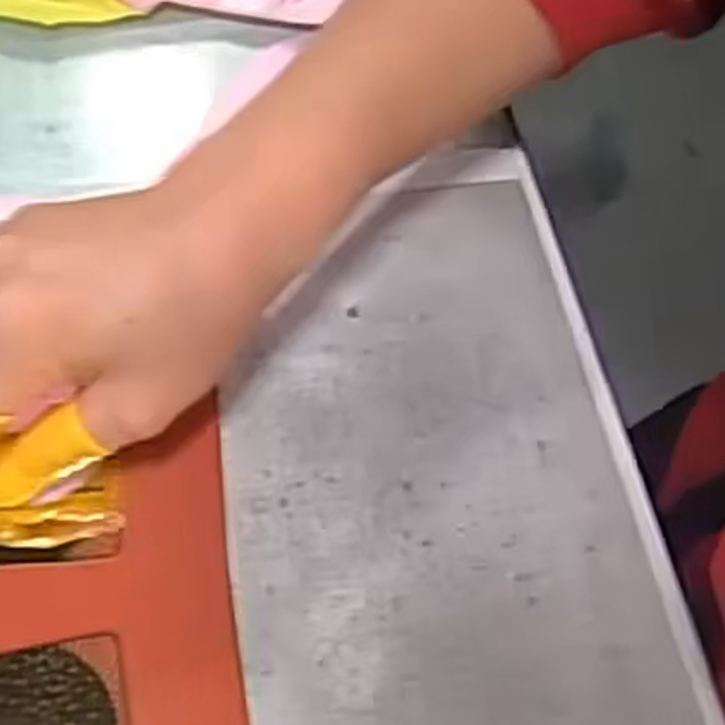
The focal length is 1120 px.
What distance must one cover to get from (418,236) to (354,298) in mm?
35

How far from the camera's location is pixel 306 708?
316 mm

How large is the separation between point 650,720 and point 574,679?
0.068ft

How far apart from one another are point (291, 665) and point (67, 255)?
0.421ft

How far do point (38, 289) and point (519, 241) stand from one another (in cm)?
17.7

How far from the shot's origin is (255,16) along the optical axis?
44.3cm

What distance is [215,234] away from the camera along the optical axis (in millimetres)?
300

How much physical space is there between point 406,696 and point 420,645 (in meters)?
0.01

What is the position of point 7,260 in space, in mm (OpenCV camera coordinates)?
(-94, -27, 288)

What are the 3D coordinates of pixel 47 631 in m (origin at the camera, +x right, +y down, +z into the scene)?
(-0.087, 0.073, 0.312)

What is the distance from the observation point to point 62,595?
1.042ft

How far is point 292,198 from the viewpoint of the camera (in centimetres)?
31.3

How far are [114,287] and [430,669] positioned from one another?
136 millimetres

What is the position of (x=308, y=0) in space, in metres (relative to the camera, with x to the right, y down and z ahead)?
(-0.022, -0.149, 0.447)

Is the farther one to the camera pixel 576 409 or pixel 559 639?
pixel 576 409

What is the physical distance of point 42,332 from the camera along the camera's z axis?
11.14 inches

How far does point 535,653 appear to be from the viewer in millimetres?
328

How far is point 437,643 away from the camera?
327mm

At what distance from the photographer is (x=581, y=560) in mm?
340
